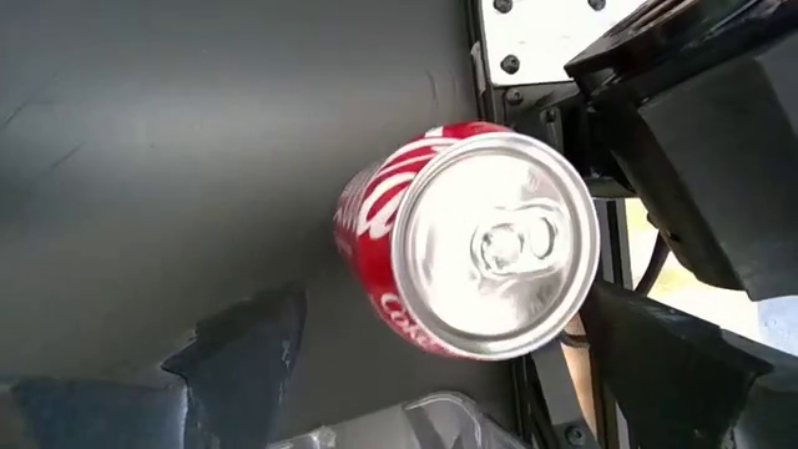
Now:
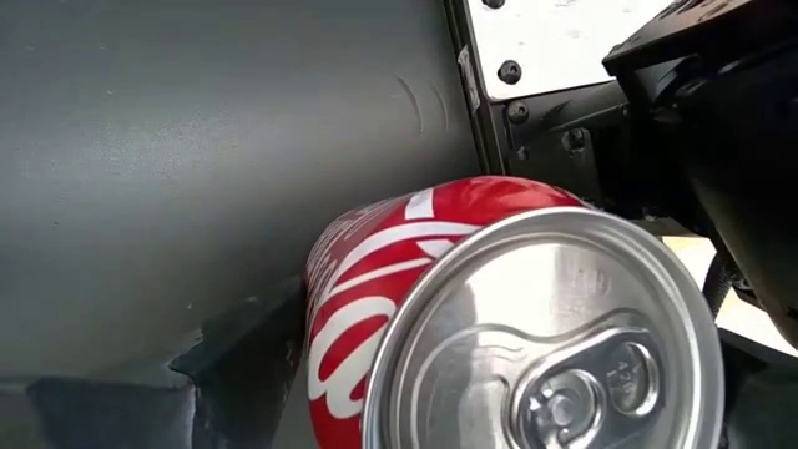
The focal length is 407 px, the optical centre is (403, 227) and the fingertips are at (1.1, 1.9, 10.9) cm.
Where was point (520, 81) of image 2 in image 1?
[518, 72]
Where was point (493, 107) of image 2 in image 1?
[494, 91]
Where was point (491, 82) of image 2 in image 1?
[495, 71]
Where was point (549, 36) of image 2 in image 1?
[545, 38]
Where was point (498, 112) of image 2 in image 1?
[498, 95]
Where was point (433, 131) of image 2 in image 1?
[446, 109]
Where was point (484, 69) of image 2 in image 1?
[490, 60]
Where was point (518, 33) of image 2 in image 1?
[520, 33]
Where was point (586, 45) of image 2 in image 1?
[571, 47]
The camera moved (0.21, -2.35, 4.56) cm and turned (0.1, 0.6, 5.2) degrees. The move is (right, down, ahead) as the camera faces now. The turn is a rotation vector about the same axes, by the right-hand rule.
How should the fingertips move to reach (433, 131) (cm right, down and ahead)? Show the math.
Same point in image 1: (446, 109)
Lens distortion: small
Corrected for the turn = (446, 109) rotated by (-0.1, -0.6, -5.2) degrees = (431, 107)
Disparity in y = 107 − 131 = -24 px
Pixels from centre = 107 − 227 = -120 px
Depth = (focal length × move down − pixels from centre × move ahead) ÷ disparity = (407 × (-2.35) − (-120) × 4.56) ÷ (-24) = (-956.45 − (-547.2)) ÷ (-24) = -409.25 ÷ (-24) = 17.1 cm
Right of the camera = (x − centre x) × depth ÷ focal length = (433 − 403) × 17.1 ÷ 407 = 1.3 cm
Down from the camera = (y − centre y) × depth ÷ focal length = (131 − 227) × 17.1 ÷ 407 = -4.0 cm
Offset = (right, down, depth) − fingertips = (1.3, -4.0, 17.1) − (1.1, 1.9, 10.9) = (0.2, -5.9, 6.2) cm
Would closing now pinch that exact spot? no
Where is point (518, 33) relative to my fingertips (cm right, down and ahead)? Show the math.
Same point in image 1: (520, 33)
Lens distortion: small
Corrected for the turn = (520, 33) rotated by (-0.1, -0.6, -5.2) degrees = (497, 25)
Disparity in x = 497 − 518 = -21 px
Pixels from centre = 497 − 403 = 94 px
Depth = (focal length × move right − pixels from centre × move ahead) ÷ disparity = (407 × 0.21 − 94 × 4.56) ÷ (-21) = (85.47 − 428.64) ÷ (-21) = -343.17 ÷ (-21) = 16.3 cm
Right of the camera = (x − centre x) × depth ÷ focal length = (518 − 403) × 16.3 ÷ 407 = 4.6 cm
Down from the camera = (y − centre y) × depth ÷ focal length = (33 − 227) × 16.3 ÷ 407 = -7.8 cm
Offset = (right, down, depth) − fingertips = (4.6, -7.8, 16.3) − (1.1, 1.9, 10.9) = (3.5, -9.7, 5.4) cm
Would closing now pinch that exact spot? no
